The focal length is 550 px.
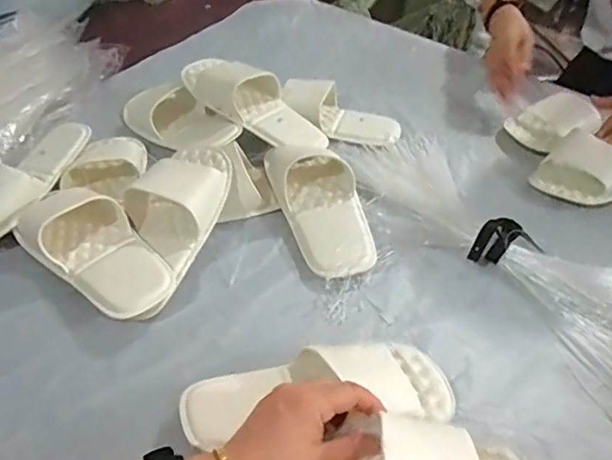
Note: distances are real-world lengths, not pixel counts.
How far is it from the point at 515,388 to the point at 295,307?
0.223 metres

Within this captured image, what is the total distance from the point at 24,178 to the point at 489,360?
1.769 feet

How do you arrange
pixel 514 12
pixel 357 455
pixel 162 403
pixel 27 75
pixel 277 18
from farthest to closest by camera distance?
pixel 277 18
pixel 514 12
pixel 27 75
pixel 162 403
pixel 357 455

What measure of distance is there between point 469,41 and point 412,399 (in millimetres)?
1128

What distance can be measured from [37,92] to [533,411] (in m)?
0.734

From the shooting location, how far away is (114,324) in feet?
1.782

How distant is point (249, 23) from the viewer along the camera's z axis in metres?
1.082

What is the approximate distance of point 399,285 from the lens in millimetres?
605

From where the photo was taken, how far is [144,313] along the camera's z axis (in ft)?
1.781

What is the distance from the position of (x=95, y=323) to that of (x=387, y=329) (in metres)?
0.293

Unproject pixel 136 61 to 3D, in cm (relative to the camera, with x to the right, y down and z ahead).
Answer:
(-29.5, -29.2, 95.1)

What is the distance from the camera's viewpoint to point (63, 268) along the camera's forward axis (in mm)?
566

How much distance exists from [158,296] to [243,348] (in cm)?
9.7

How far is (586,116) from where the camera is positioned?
79.4 cm

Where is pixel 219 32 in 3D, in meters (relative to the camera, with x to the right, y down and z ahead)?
(-0.166, -0.379, 1.056)

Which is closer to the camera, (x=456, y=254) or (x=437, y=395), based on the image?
(x=437, y=395)

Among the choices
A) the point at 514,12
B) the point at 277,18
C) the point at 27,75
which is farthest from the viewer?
the point at 277,18

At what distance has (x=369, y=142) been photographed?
0.793 meters

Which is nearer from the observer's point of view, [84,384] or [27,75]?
[84,384]

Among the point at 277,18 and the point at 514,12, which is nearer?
the point at 514,12

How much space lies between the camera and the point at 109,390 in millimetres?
495

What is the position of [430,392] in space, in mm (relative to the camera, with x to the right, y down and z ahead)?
(110, 144, 495)

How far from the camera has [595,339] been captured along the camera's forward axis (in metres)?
0.566
